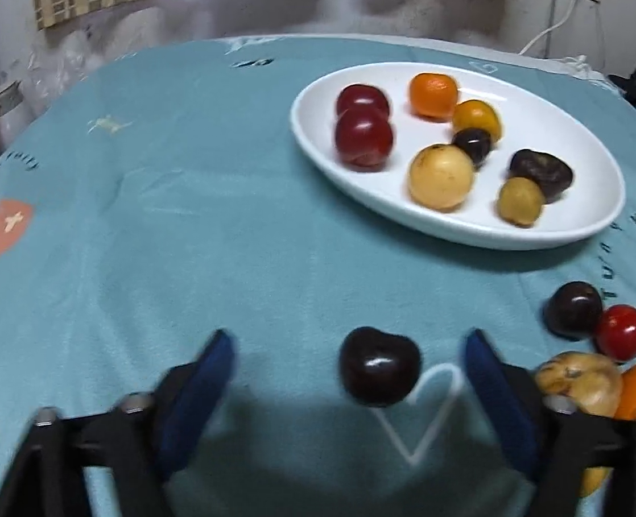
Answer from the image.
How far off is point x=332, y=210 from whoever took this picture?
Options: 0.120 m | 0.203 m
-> 0.203 m
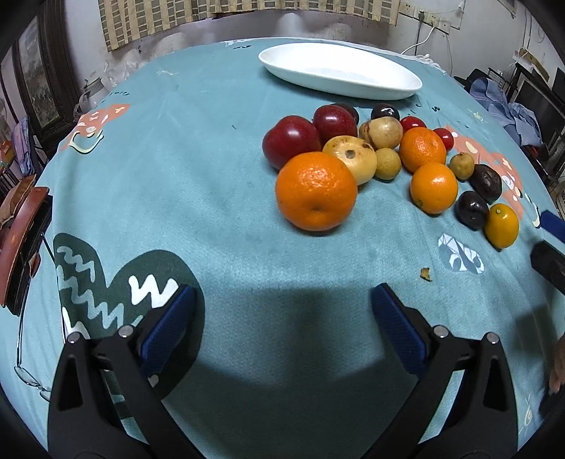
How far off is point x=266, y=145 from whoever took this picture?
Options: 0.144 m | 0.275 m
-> 0.144 m
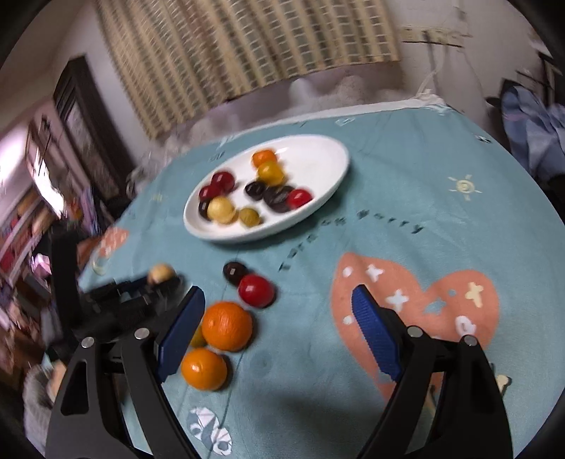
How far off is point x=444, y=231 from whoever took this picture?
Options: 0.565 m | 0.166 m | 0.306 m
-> 0.166 m
